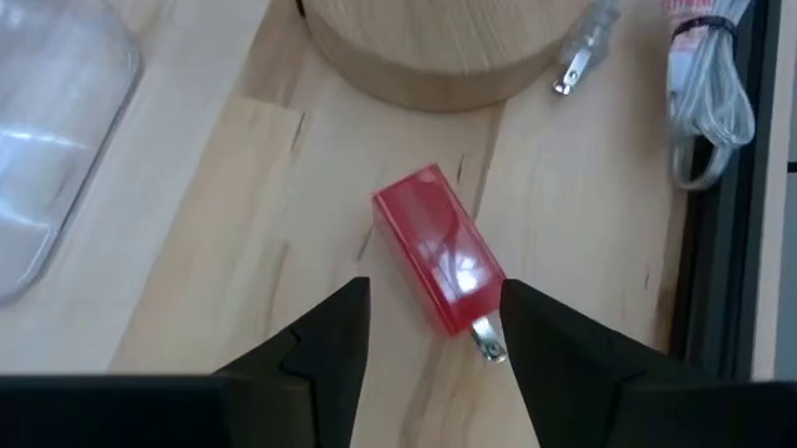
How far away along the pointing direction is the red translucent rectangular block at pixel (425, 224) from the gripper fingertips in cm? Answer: Around 3.7 cm forward.
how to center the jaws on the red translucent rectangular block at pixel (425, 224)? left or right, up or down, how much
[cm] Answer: 0.1 cm to the left and 0.7 cm up should do it.
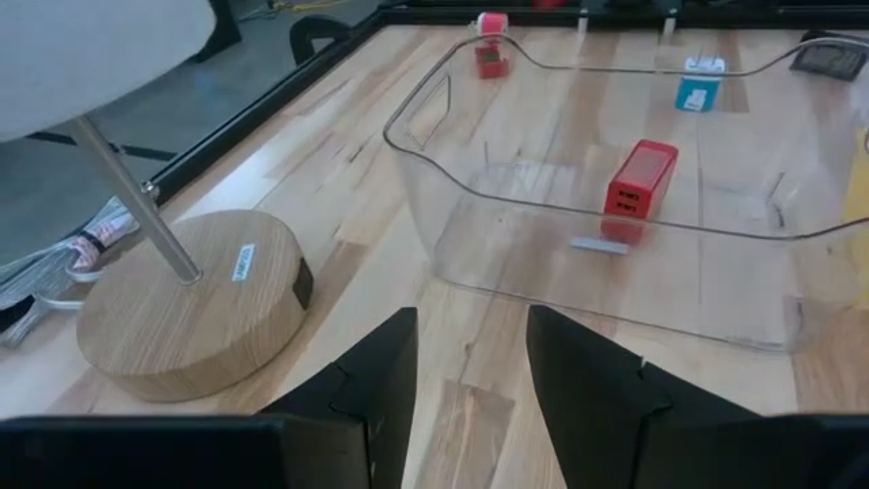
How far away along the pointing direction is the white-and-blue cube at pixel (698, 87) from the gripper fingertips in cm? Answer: Around 35.0 cm forward.
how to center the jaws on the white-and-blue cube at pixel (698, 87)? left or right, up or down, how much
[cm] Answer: 23.9 cm to the right and 5.9 cm up should do it.
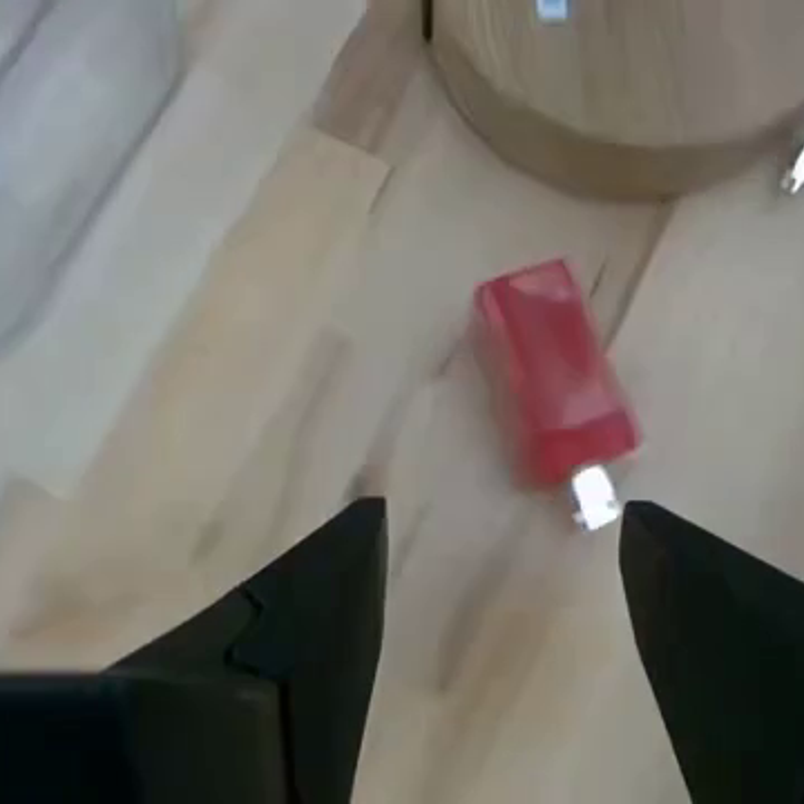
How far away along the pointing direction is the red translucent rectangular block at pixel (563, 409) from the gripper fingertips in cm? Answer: Around 8.2 cm forward.
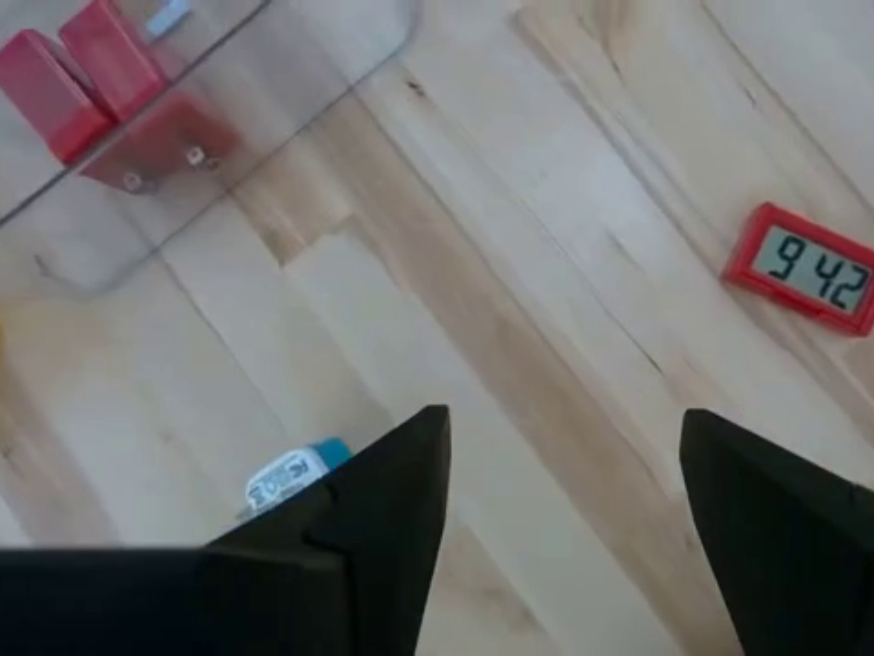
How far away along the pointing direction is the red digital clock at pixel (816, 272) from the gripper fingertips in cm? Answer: Around 14.9 cm forward.
